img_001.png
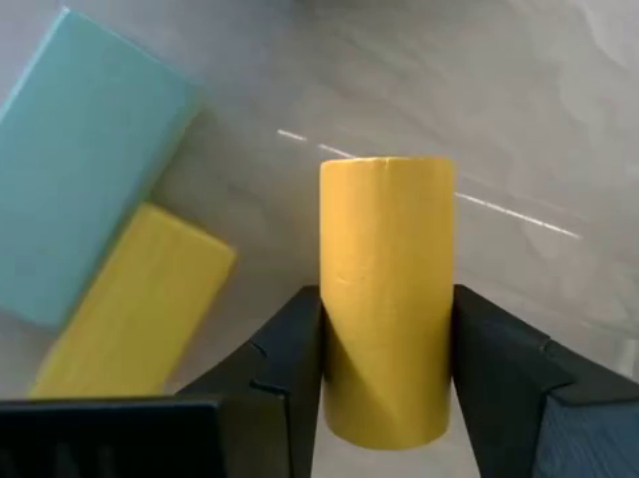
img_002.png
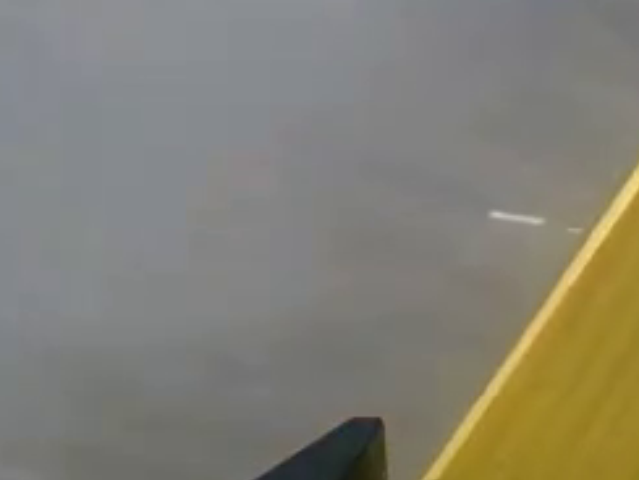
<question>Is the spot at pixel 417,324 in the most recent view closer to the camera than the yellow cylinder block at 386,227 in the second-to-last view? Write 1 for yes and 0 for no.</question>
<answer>0</answer>
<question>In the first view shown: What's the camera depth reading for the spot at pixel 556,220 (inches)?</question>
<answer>5</answer>
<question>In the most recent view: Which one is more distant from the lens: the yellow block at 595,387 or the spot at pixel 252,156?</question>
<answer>spot at pixel 252,156</answer>
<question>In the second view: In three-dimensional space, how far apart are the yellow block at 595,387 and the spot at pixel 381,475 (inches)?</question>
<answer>1</answer>
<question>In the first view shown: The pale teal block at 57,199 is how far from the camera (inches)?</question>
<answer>4</answer>
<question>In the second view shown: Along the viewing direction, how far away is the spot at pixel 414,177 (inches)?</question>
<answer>5</answer>
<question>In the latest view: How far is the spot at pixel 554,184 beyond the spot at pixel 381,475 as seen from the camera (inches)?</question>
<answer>1</answer>
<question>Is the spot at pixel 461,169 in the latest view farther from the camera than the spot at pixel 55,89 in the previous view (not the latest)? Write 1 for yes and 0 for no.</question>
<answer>1</answer>
